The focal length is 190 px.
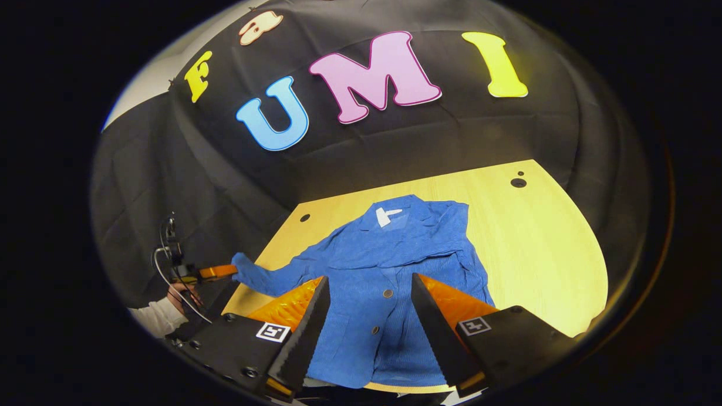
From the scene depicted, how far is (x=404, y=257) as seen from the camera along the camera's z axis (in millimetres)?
407

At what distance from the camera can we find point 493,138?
486mm

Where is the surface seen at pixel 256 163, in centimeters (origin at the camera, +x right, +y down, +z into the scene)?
(-52.6, -22.4, 82.9)

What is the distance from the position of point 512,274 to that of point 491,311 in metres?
0.292

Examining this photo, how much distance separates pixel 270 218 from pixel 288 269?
62.9 centimetres

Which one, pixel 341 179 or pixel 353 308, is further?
pixel 341 179

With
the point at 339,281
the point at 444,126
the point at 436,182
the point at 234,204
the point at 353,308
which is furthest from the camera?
the point at 234,204

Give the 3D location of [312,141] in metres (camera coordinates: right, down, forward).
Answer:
(-0.189, -0.270, 0.679)

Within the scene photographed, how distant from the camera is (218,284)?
0.777m

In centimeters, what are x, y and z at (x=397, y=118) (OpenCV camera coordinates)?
(11.6, -30.7, 54.0)

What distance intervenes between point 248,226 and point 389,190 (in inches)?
34.84

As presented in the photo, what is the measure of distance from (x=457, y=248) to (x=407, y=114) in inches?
18.22

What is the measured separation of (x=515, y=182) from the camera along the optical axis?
44.3cm

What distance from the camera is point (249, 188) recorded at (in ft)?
3.112

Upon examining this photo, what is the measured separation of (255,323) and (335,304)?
36.4 centimetres

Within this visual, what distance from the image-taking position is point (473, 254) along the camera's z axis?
32.3 cm

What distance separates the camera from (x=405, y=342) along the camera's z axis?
224mm

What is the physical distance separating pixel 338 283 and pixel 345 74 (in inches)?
27.09

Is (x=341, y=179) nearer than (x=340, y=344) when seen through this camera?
No

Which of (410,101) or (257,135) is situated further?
(257,135)

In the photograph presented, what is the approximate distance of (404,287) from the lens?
1.085 ft

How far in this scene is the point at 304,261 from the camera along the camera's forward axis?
0.555 metres

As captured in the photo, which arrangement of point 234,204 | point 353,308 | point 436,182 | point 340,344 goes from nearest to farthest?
point 340,344
point 353,308
point 436,182
point 234,204
